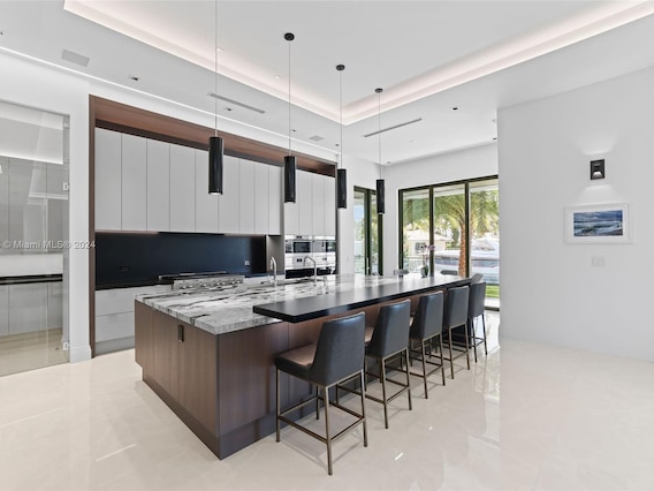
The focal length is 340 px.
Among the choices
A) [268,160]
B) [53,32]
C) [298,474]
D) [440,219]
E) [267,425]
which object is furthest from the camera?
[440,219]

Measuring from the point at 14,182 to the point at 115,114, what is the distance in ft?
4.64

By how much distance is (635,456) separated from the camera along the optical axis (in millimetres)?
2161

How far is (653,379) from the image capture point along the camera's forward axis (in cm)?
340

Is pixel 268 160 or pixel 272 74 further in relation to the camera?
pixel 268 160

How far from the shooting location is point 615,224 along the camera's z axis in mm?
4110

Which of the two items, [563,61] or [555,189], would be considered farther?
[555,189]

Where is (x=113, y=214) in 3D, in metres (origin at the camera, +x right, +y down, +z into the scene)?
(-2.64, -0.38, 4.13)

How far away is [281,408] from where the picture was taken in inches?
95.8

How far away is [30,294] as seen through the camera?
3.59m

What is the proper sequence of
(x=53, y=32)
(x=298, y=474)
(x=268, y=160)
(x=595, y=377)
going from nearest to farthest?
1. (x=298, y=474)
2. (x=53, y=32)
3. (x=595, y=377)
4. (x=268, y=160)

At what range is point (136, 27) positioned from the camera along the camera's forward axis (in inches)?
122

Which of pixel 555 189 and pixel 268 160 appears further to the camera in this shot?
pixel 268 160

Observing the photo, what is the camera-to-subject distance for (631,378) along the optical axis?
135 inches

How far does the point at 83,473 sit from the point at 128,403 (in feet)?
2.82

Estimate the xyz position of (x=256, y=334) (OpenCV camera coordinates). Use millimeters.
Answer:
(-474, 592, 2256)

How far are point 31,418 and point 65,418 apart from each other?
10.1 inches

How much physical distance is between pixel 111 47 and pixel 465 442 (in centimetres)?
442

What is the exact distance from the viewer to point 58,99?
3604 mm

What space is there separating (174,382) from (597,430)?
3.06 m

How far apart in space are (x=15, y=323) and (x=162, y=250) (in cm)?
182

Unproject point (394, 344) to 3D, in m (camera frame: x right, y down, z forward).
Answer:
(0.50, 0.74, 2.59)

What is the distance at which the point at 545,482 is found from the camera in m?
1.93
